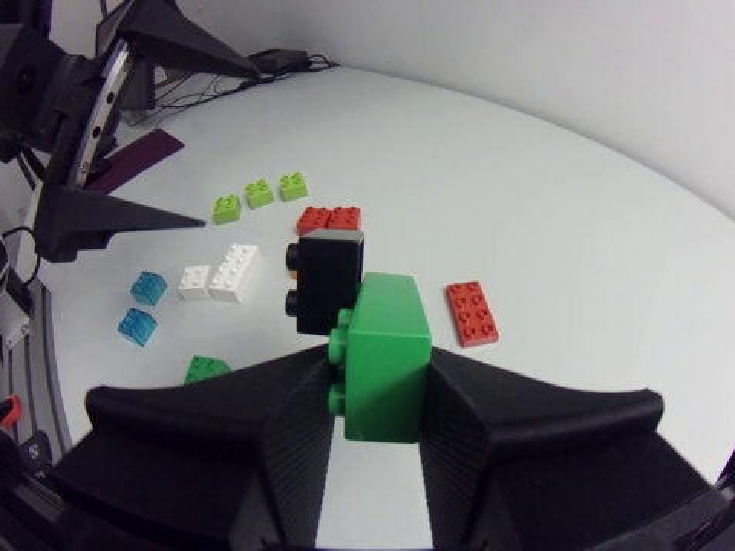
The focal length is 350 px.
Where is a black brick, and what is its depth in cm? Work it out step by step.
Position in the image: (325, 283)
Edges: (296, 281), (361, 283)
Span in the image = √((361 - 296)² + (283 - 281)²) = 65 px
Real span ≈ 2.0 cm
Depth = focal length · real span / span in the image = 350 · 2.0 / 65 = 10.8 cm
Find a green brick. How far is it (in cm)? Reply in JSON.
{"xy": [386, 360], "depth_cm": 7.7}
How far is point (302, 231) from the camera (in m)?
0.380
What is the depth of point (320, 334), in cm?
11.1
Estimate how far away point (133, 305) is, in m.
0.325
